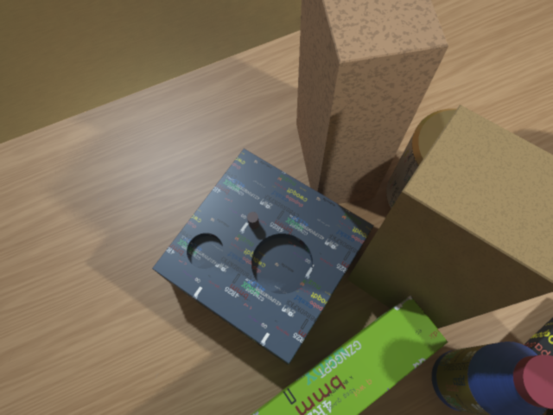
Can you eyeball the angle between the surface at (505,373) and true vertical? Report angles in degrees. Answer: 24 degrees
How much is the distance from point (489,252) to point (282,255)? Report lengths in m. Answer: 0.197 m
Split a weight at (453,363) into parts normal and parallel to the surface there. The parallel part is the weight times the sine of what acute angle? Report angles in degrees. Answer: 90 degrees
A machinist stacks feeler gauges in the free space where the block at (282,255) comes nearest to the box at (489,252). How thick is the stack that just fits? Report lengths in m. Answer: 0.004 m
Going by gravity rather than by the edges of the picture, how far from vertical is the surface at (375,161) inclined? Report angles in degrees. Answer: 0 degrees
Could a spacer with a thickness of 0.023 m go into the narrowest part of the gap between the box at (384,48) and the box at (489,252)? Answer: yep
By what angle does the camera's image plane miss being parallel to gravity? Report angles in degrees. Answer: 69 degrees
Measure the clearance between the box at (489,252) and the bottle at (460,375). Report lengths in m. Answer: 0.023 m
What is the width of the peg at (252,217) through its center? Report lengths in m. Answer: 0.009 m
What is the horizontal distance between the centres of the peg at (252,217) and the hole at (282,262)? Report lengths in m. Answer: 0.042 m
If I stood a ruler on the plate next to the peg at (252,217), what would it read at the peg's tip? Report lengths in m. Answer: 0.018 m
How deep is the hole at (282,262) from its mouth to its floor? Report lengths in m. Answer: 0.013 m
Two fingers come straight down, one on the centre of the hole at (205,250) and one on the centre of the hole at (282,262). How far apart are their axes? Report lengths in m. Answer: 0.066 m
